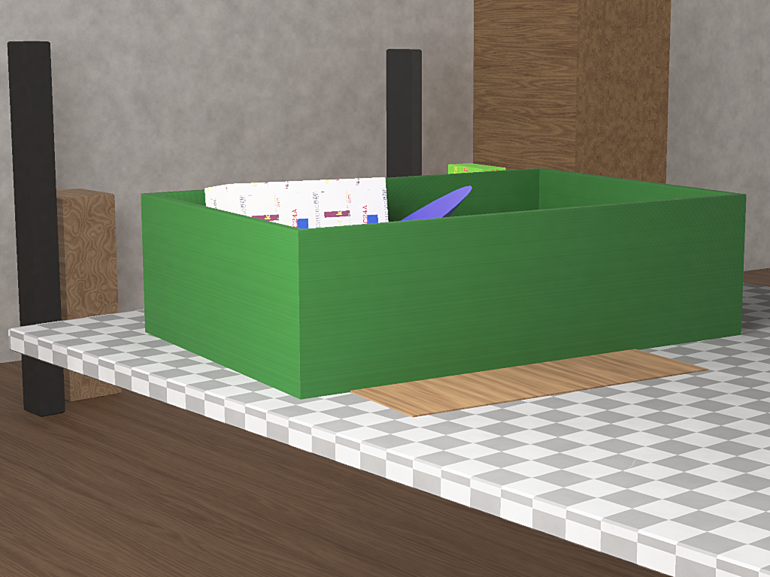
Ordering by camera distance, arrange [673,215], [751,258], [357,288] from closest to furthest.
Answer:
[357,288], [673,215], [751,258]

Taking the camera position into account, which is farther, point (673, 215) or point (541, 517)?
point (673, 215)

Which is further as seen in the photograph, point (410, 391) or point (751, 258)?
point (751, 258)

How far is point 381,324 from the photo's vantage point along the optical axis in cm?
155.4

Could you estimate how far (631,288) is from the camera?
67.81 inches

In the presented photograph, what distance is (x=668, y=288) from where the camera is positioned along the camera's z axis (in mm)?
1752

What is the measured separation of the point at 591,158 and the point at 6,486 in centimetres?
219.4

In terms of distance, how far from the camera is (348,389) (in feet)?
5.066

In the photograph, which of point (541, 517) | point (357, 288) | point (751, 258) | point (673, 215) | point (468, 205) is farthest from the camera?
point (751, 258)

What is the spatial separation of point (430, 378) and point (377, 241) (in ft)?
0.536

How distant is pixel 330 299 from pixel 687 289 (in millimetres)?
478

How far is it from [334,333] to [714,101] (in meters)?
4.777

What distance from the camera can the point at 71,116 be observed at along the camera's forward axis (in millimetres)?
4608

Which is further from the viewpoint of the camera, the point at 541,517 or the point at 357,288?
the point at 357,288

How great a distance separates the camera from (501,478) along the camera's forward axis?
4.099 ft

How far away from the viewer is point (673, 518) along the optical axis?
1.147 m

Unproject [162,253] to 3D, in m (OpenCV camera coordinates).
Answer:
(-0.262, -0.041, 1.785)

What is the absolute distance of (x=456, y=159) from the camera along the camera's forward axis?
17.722 ft

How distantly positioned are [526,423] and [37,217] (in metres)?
2.675

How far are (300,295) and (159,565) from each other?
1.505m

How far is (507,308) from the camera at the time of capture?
163.5 cm

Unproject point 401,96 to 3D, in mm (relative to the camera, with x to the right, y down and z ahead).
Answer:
(46, -518, 4094)

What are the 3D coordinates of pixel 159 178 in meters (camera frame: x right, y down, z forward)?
(-0.713, -0.348, 4.793)
